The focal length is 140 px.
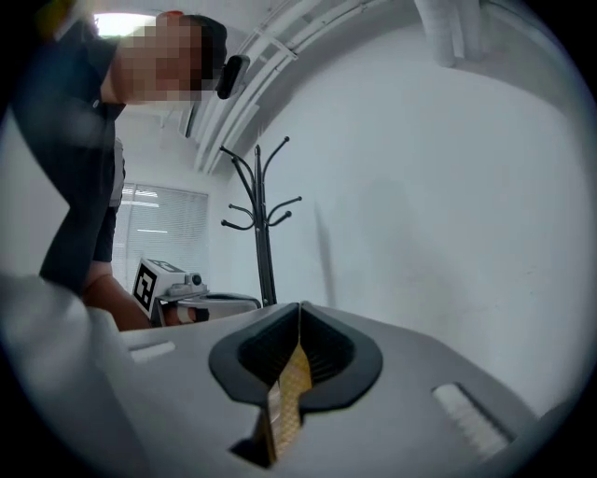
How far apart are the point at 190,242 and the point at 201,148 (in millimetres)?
1256

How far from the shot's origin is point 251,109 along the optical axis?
1156mm

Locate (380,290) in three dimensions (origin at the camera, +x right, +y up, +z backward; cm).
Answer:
(34.7, -24.3, -54.0)

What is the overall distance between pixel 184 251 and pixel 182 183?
0.984m

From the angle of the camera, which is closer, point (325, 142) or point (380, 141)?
point (380, 141)

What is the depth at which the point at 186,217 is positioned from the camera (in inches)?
63.64

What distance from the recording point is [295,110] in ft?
3.244

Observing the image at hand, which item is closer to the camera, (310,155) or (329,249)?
(329,249)

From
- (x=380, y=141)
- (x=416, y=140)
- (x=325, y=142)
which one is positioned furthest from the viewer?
(x=325, y=142)

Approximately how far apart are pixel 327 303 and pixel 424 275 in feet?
1.634

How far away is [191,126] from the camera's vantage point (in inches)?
47.49

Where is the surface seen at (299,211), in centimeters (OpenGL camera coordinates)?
(-0.2, 15.2, -90.7)

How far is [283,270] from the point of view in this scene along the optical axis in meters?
1.005

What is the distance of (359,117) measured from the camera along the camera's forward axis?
23.82 inches

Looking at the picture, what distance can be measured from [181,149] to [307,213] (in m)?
2.368

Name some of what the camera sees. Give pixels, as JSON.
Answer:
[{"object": "cloth", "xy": [287, 393]}]

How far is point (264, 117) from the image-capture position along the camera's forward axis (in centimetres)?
138.6

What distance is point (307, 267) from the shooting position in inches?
33.18
